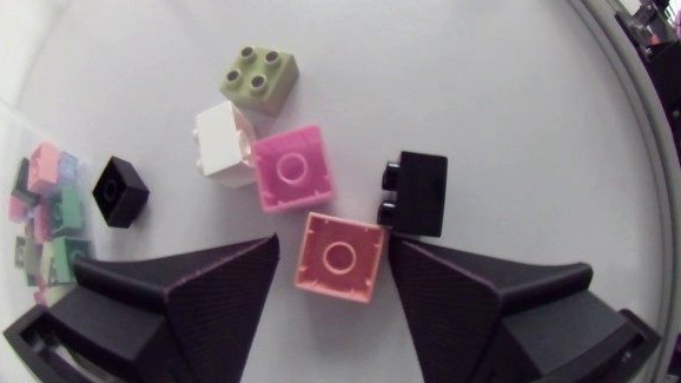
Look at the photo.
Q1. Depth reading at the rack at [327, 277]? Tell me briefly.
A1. No rack in view, so I can't say.

Q2. Can you see a salmon brick?
A2. yes

Q3. Depth of the spot at pixel [535, 171] from the viewer? Use a full sentence.
A3. In this image, the depth of the spot at pixel [535, 171] is roughly 0.125 m.

